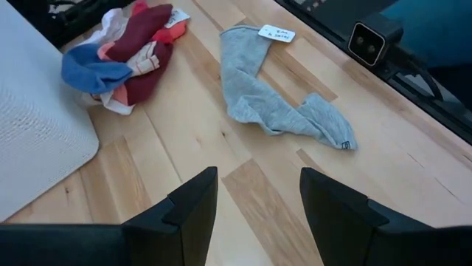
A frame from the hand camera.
**Question:** Which of the paper tag at (276, 33) or the grey sock at (273, 103) would a wiper moving downward from the image's top border reach sooner? Return JSON.
**Answer:** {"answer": "the paper tag"}

**Question:** If a horizontal line swept up the image from its bottom edge, which would it touch first, the grey sock at (273, 103) or the paper tag at (276, 33)? Return JSON.
**Answer:** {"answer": "the grey sock"}

